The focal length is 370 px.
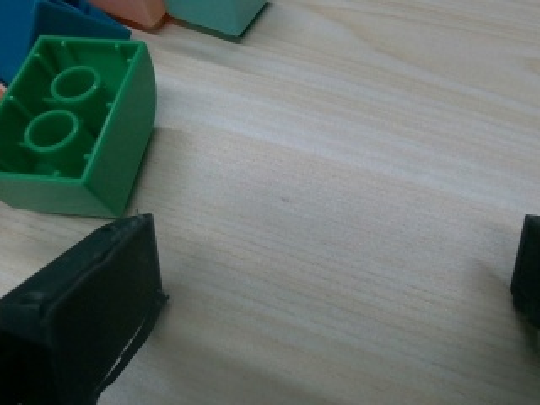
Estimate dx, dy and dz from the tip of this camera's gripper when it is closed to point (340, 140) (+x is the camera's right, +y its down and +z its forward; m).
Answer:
(0.004, -0.027, 0.007)

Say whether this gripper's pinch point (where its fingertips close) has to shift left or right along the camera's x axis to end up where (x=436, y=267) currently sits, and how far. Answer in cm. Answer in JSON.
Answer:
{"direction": "right", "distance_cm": 2.6}

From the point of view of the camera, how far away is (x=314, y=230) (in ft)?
0.344

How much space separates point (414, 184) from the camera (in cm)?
10.9

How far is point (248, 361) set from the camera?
3.56 inches

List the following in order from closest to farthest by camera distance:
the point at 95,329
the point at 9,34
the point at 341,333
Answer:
the point at 95,329 < the point at 341,333 < the point at 9,34

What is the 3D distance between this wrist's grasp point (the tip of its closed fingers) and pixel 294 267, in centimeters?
2.0

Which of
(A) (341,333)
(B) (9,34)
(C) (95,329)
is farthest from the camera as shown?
(B) (9,34)

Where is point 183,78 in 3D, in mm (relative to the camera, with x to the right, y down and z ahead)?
(-31, -45, 136)

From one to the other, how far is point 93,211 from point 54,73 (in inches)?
1.82

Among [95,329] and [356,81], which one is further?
[356,81]

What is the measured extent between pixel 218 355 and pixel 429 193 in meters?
0.074

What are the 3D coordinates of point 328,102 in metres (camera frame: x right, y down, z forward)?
(0.020, -0.035, 0.126)

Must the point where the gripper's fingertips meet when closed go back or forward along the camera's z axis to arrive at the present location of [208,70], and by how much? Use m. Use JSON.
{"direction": "forward", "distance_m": 0.026}

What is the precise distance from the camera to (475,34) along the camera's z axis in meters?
0.136

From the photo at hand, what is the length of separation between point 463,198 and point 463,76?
5.1cm

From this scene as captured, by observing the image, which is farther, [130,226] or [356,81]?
[356,81]

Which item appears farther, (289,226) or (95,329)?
(289,226)

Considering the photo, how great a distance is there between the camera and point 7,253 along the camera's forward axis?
0.360 ft

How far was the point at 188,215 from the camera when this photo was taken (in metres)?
0.110

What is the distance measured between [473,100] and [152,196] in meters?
0.111

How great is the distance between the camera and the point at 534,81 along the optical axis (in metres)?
0.123

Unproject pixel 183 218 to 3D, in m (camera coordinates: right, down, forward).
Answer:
(-0.025, 0.005, 0.110)

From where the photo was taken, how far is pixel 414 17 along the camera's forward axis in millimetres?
143

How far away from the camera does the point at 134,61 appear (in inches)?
4.19

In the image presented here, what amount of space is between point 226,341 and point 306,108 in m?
0.078

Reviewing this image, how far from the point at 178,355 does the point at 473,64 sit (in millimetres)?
137
